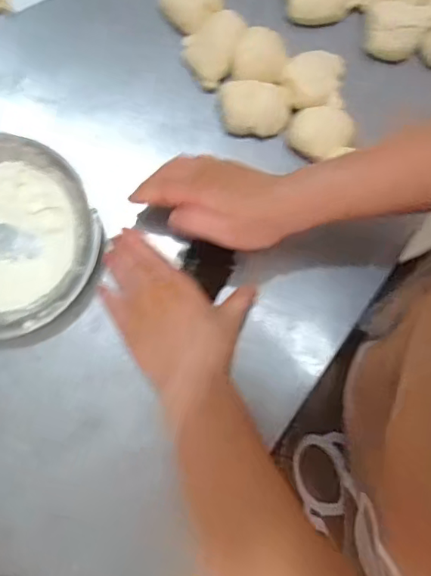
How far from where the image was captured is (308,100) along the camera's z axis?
557 millimetres

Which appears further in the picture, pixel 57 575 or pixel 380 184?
pixel 57 575

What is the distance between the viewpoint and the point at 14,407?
0.541 metres

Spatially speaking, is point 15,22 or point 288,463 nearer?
point 15,22

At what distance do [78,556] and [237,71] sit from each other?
510 millimetres

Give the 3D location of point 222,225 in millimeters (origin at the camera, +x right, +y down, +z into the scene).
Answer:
(5, -53, 442)

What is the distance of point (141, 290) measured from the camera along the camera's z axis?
48.4cm

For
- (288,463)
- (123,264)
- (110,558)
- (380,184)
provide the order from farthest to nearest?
(288,463), (110,558), (123,264), (380,184)

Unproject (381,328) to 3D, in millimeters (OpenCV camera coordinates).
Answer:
(139, 31, 487)

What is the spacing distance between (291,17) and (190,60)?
0.413 ft

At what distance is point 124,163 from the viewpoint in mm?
582

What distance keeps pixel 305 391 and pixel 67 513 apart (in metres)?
0.262

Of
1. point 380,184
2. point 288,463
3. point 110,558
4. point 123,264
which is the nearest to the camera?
point 380,184

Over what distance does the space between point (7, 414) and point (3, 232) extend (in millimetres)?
181

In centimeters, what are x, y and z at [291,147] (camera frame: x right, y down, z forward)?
(8.1, -15.3, 57.4)

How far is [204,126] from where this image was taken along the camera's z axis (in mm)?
575

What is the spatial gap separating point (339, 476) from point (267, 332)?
0.156 meters

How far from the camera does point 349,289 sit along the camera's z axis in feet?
1.889

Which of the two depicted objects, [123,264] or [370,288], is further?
[370,288]

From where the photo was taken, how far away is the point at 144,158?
582 millimetres

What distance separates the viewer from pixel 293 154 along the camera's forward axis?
0.574 metres

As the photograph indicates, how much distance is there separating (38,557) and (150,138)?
43.0 centimetres

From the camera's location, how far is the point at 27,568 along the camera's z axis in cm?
53.9
